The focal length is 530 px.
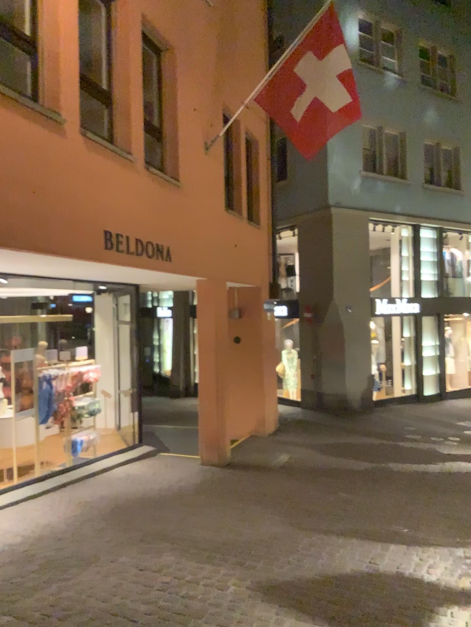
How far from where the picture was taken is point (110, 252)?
4.66 m

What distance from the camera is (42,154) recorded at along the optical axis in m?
3.93

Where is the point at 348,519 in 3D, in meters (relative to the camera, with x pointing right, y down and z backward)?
(1.04, 1.94, -4.78)

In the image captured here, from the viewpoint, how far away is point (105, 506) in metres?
4.98

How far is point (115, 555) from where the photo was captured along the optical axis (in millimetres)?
3912

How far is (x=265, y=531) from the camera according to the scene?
447cm

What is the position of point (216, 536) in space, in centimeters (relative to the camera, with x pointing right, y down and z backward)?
(-15, 190, -434)

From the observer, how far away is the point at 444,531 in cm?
454

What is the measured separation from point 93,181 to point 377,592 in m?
3.85

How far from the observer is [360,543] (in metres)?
4.28

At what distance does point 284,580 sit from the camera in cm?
364

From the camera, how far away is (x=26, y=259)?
403 cm

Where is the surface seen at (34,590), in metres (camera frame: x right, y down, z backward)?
(-1.27, 1.81, -3.35)

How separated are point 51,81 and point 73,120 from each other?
0.33 metres

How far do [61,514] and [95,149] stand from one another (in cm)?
329
